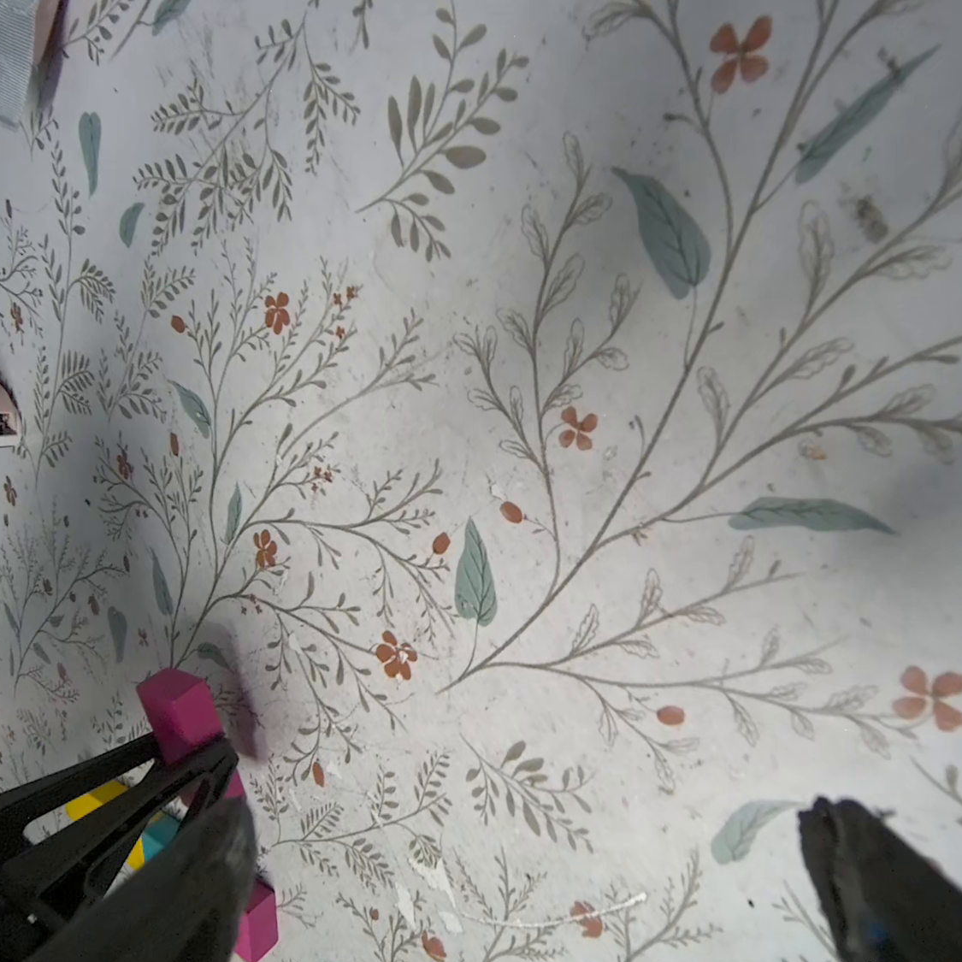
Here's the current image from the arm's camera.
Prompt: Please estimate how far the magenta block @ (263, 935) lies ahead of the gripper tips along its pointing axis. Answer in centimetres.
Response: 10.1 cm

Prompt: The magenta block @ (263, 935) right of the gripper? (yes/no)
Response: no

